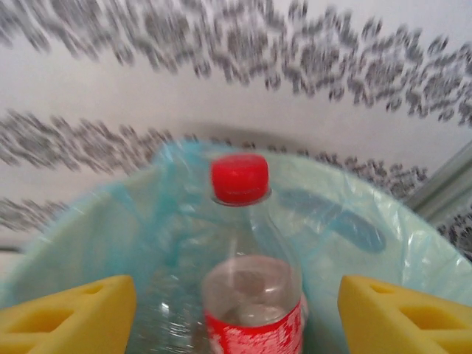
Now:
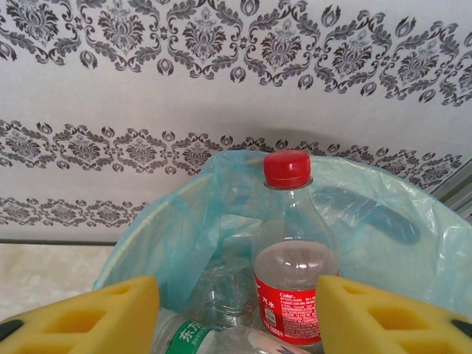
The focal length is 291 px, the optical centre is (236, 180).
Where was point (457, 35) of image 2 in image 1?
[421, 41]
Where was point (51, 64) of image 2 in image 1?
out of view
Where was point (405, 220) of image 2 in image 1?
[371, 226]
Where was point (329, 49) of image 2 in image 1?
[296, 48]
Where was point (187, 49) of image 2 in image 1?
[148, 36]
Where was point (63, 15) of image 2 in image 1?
out of view
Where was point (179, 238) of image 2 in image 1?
[122, 236]
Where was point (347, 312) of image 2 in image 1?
on the gripper
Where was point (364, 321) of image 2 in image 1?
on the gripper
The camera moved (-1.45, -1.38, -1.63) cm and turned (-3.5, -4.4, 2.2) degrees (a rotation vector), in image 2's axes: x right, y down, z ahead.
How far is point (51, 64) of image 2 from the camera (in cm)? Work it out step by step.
Same point in image 1: out of view, so can't triangulate
Depth by eye ≈ 22.8 cm
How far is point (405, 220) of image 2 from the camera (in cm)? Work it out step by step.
Same point in image 1: (371, 226)
Lens distortion: small
Corrected for the turn = (371, 226) rotated by (3.5, 4.4, -2.2) degrees = (399, 204)
Disparity in y = 204 - 220 = -16 px
Pixels from centre = 204 - 180 = 24 px
Depth = (focal length * move down - pixels from centre * move ahead) / disparity = (291 * (-1.38) - 24 * (-1.63)) / (-16) = (-401.58 - (-39.12)) / (-16) = -362.46 / (-16) = 22.7 cm
